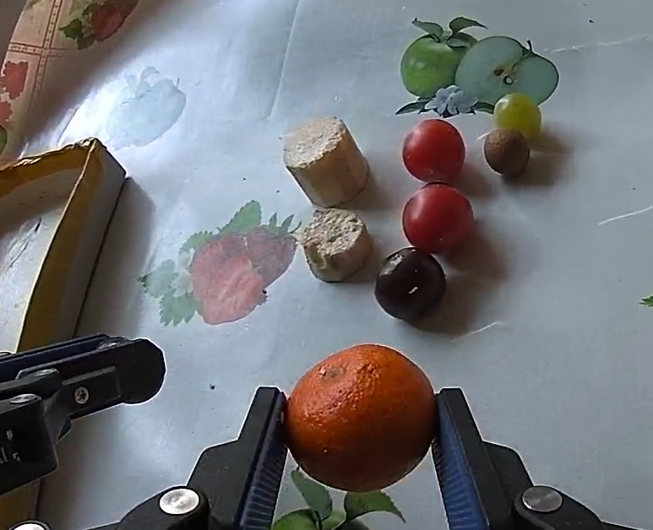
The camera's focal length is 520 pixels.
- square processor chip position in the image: Not in view.
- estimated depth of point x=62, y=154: 34.4 centimetres.
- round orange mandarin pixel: x=361, y=416
